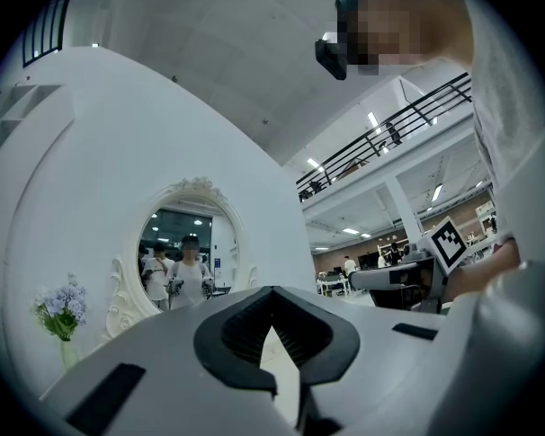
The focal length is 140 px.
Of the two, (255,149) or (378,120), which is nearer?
(255,149)

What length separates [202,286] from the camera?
50.7 cm

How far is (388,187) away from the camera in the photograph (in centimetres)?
210.9

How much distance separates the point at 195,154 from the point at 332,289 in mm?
7290

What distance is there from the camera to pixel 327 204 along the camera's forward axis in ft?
10.43

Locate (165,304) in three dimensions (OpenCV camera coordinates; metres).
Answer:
(-0.395, 0.323, 0.374)

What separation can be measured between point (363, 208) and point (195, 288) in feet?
13.54

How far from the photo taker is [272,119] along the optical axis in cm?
364.4

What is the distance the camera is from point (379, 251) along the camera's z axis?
593.5 centimetres

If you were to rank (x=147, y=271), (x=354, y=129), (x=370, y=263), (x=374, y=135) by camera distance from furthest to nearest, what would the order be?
1. (x=370, y=263)
2. (x=354, y=129)
3. (x=374, y=135)
4. (x=147, y=271)

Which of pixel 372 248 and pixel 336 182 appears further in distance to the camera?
pixel 372 248

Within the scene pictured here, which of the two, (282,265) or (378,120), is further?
(378,120)

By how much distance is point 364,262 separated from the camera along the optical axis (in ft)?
20.25

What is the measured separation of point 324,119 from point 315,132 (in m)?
0.52

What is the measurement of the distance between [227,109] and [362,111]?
4213 millimetres

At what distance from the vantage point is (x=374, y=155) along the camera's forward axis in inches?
102.40

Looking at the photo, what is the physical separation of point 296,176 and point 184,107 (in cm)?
506.7

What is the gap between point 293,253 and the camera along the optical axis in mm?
951

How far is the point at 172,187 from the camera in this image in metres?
0.53

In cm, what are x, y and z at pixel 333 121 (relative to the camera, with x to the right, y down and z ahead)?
(193.2, -304.8, 357.1)

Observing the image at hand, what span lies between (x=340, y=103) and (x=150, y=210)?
4963 mm

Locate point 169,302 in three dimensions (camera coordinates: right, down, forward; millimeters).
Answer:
(-385, 319, 385)

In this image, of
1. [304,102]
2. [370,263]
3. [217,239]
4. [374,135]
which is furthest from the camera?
[370,263]
